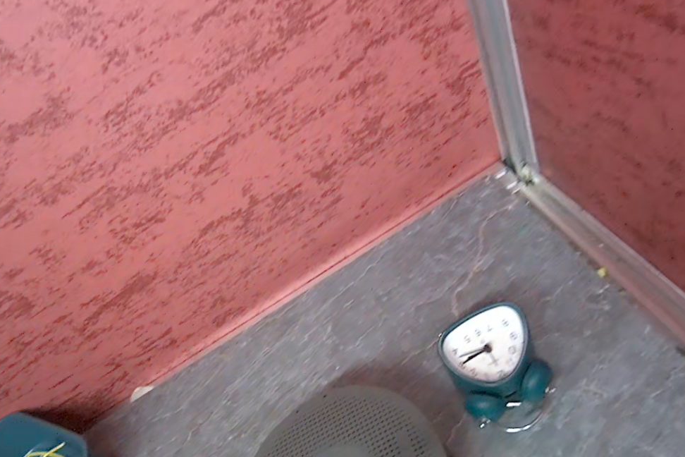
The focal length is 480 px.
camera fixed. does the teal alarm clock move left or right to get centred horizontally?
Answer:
left
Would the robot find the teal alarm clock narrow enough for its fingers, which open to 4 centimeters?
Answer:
no
